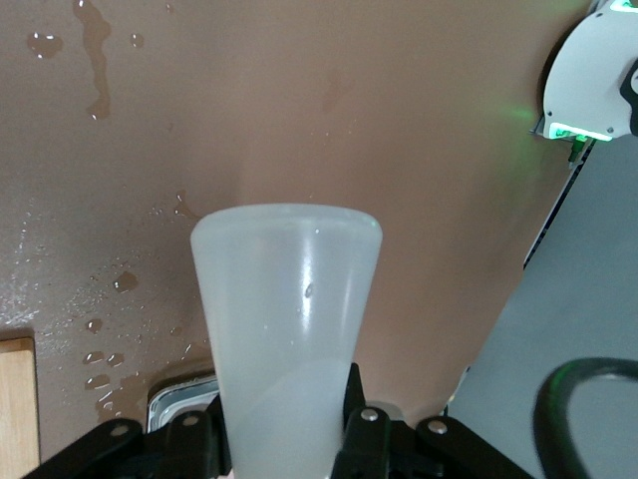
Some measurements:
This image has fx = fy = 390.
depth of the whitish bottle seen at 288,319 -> Close to 109 mm.
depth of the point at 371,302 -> Close to 570 mm.
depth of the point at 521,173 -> Close to 612 mm.
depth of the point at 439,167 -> Close to 498 mm.
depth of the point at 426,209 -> Close to 528 mm.
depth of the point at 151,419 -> Close to 415 mm.
